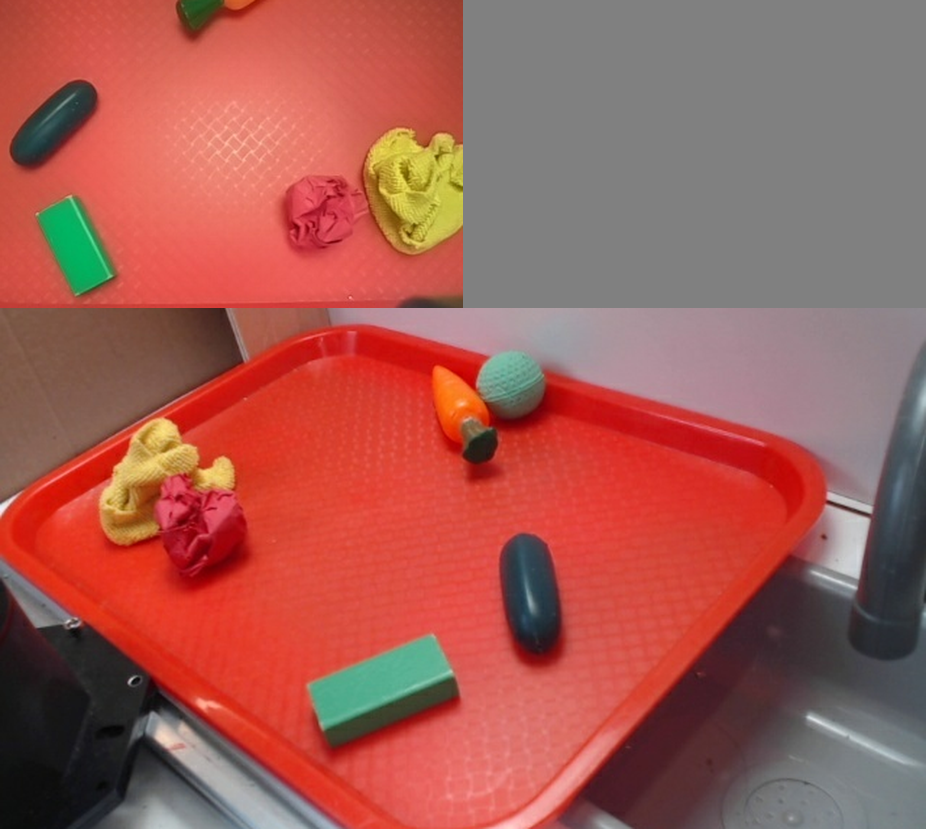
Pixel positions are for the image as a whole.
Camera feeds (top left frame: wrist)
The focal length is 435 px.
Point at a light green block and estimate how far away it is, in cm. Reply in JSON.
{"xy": [75, 244], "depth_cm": 29.0}
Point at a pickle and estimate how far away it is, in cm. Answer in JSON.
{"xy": [53, 125], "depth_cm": 29.1}
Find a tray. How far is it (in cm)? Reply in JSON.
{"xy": [223, 307], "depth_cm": 29.0}
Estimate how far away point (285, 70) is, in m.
0.307
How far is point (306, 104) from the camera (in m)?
0.304
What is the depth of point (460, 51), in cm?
30.7
